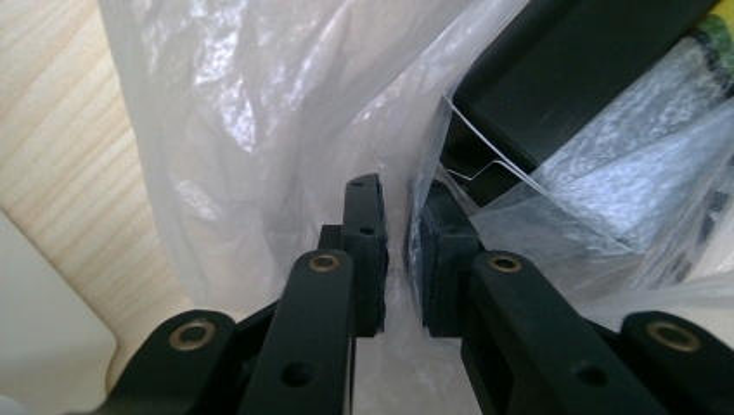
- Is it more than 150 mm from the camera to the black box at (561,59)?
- no
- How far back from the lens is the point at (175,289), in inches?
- approximately 4.7 in
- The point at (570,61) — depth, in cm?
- approximately 10.6 cm
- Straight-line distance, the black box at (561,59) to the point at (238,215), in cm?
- approximately 10.5 cm
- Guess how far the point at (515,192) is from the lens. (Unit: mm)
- approximately 104 mm
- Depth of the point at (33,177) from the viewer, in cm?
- approximately 12.8 cm
